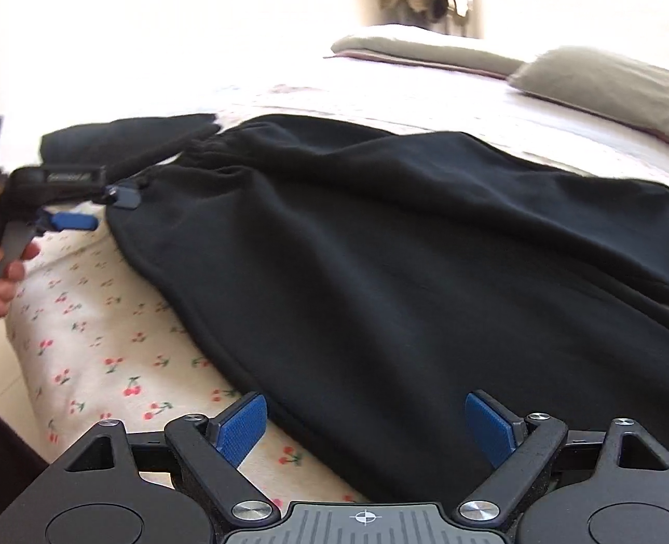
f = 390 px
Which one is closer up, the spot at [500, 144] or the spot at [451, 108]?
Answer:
The spot at [500, 144].
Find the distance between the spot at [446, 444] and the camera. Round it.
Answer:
16 centimetres.
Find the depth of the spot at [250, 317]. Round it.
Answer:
25 centimetres.
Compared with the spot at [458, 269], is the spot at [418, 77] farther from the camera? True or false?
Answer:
True.
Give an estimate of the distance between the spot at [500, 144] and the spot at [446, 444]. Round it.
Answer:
45 centimetres.
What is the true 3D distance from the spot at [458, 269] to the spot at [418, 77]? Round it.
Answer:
88 centimetres.
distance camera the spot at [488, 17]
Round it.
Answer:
199 centimetres.
